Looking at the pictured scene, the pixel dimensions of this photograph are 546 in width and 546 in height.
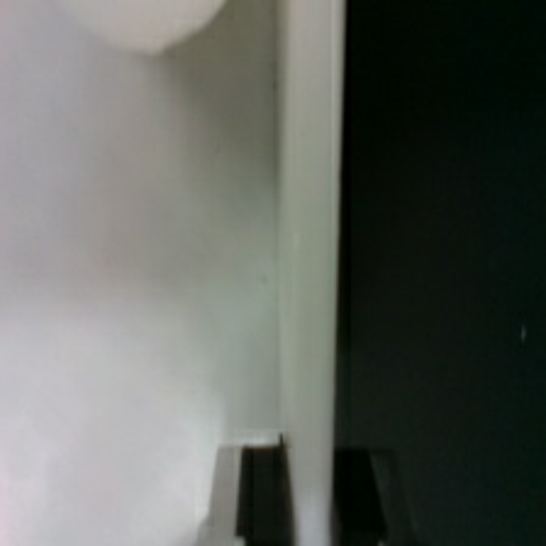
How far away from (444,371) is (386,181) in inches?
1.44

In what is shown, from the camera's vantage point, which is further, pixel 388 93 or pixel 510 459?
pixel 510 459

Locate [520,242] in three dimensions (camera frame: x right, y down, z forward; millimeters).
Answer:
(64, -4, 102)

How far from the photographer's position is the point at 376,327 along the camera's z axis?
102 mm

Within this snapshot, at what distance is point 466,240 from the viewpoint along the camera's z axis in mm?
99

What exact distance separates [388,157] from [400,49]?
1.4cm

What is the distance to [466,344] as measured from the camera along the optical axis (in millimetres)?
106

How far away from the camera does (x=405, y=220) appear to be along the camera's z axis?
0.096 m

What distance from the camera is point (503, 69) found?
92 millimetres

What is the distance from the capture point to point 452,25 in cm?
8.8

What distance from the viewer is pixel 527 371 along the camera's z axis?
111 millimetres

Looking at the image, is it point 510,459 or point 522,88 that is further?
point 510,459

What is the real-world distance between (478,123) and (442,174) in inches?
0.42

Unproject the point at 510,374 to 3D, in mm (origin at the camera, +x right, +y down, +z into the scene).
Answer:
(66, 17, 110)

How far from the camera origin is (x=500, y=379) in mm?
110

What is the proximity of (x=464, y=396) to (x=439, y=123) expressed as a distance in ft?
0.149

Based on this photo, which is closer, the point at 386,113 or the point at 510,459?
the point at 386,113

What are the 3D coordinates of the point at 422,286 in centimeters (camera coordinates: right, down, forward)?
(3.8, 0.3, 10.0)

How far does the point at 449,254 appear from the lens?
0.327ft

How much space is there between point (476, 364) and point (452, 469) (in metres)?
0.020

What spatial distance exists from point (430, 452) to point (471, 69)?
0.060 metres
